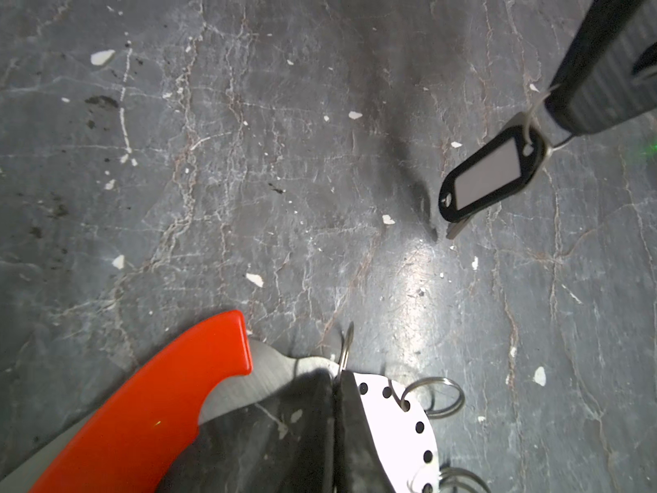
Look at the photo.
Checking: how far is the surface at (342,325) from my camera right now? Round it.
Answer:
11 cm
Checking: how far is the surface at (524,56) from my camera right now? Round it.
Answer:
17 cm
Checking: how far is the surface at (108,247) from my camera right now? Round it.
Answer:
10 cm
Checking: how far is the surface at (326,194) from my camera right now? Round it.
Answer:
12 cm
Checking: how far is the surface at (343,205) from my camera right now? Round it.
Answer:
12 cm
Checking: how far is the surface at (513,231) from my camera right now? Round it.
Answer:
14 cm
